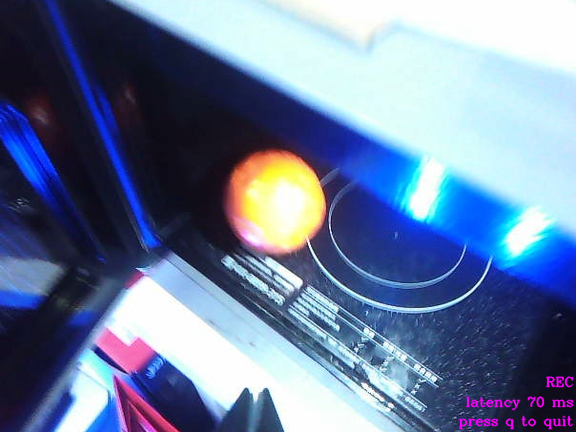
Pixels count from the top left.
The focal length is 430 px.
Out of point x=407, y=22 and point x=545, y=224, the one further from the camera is point x=407, y=22.
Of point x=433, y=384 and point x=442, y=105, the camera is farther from point x=433, y=384.
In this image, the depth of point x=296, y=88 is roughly 5.3 inches.
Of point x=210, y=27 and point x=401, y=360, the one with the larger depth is point x=401, y=360.
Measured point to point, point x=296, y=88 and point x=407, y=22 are 2.1 inches apart.
